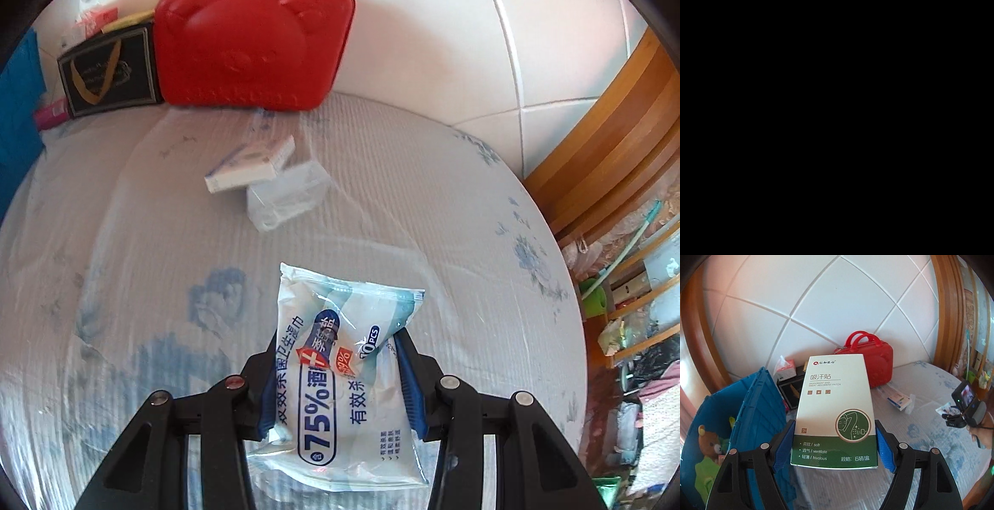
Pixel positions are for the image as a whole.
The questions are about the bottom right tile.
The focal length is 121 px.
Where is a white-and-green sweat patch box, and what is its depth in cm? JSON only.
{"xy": [835, 408], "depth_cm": 11.7}
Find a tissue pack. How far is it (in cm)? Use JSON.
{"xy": [785, 369], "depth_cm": 49.1}
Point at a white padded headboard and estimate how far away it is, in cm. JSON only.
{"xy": [817, 303], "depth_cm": 45.8}
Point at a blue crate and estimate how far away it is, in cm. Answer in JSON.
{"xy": [758, 403], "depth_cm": 26.8}
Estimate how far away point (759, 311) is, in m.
0.398
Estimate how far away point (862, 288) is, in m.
0.441
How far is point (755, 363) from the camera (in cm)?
54.0
